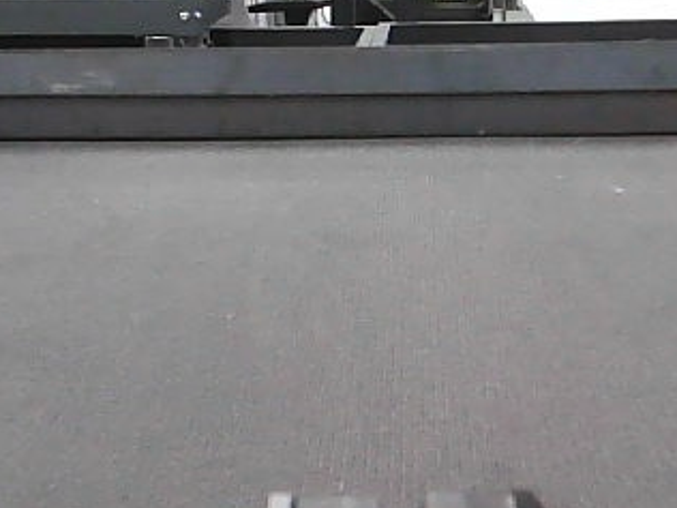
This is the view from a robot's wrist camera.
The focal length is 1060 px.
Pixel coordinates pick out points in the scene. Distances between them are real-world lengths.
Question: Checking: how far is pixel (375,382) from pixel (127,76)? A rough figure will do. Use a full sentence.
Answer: distance from pixel (375,382) to pixel (127,76) is roughly 0.57 meters

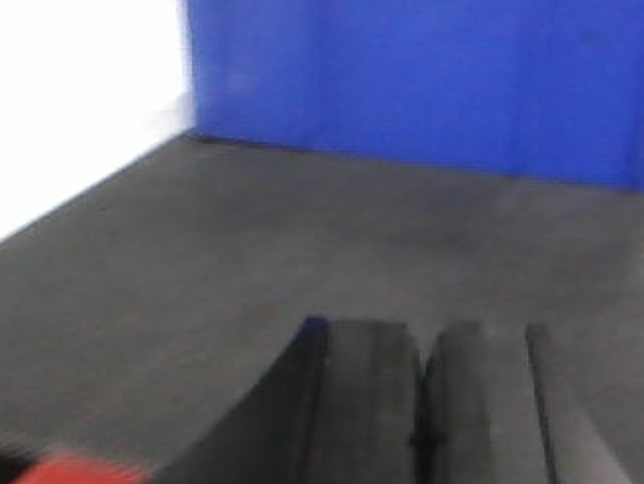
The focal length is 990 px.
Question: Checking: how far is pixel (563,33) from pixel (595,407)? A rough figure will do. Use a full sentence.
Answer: distance from pixel (563,33) to pixel (595,407) is roughly 0.23 meters

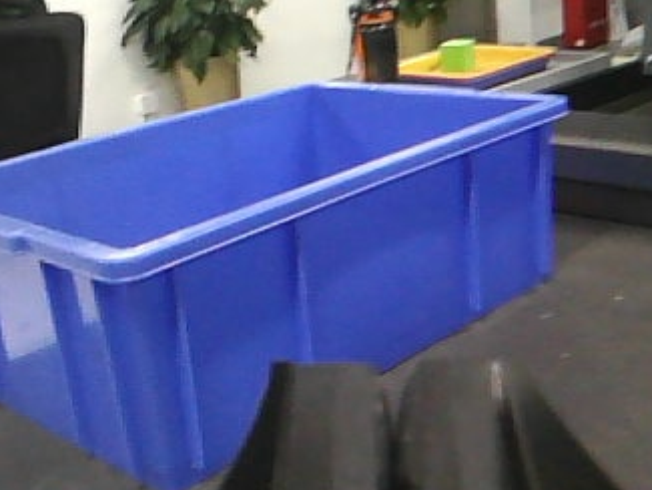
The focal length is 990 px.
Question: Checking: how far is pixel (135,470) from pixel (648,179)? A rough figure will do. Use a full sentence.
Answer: distance from pixel (135,470) to pixel (648,179) is roughly 0.61 meters

